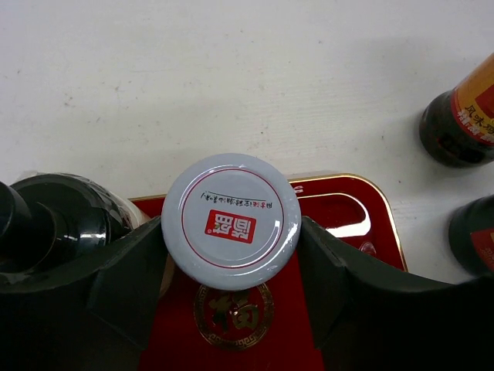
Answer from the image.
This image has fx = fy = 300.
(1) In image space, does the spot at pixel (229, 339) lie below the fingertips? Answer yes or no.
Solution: Yes.
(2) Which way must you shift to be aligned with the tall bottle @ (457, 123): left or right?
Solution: Right.
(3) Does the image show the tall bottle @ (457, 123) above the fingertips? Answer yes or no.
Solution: Yes.
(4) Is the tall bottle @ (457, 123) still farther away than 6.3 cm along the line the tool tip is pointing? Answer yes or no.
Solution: Yes.
